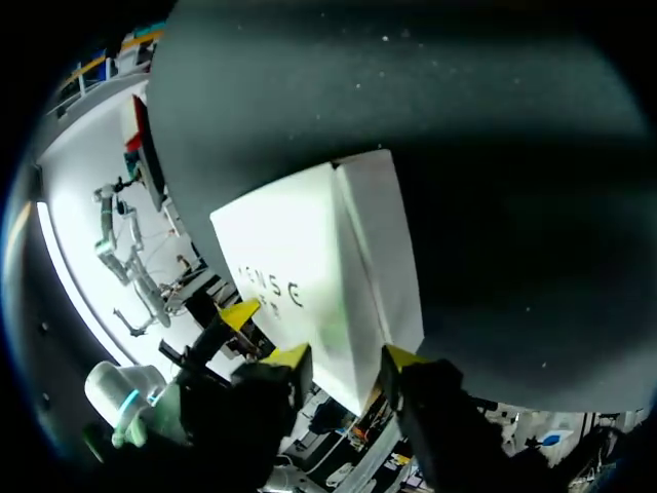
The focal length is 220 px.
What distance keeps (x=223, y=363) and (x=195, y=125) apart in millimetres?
3587

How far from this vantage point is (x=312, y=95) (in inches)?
3.72

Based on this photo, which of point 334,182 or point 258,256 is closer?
point 334,182

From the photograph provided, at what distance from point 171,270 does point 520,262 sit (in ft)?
10.98

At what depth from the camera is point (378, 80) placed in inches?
2.83

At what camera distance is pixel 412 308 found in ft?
0.42

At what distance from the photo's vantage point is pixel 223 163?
195 millimetres

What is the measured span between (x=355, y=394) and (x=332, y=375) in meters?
0.02

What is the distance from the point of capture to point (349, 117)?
0.306 feet

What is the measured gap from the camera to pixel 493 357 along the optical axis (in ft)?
0.41

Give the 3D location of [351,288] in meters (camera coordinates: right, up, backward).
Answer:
(0.004, -0.011, -0.094)

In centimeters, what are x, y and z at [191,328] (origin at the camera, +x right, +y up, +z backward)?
(-222.7, -97.3, -249.6)

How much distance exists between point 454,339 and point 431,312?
0.03 m

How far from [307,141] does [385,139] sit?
5.3cm

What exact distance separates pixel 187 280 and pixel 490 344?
2.09 meters

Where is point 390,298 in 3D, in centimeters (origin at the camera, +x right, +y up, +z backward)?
(2.5, -1.9, -10.8)

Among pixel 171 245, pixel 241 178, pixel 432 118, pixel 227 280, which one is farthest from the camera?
pixel 171 245

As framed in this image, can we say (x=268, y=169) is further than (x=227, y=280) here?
No

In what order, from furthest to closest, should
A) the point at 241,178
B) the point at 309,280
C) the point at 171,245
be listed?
1. the point at 171,245
2. the point at 241,178
3. the point at 309,280

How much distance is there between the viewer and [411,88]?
2.64 inches

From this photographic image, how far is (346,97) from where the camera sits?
8.6cm

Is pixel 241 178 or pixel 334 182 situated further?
pixel 241 178

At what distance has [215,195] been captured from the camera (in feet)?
0.85
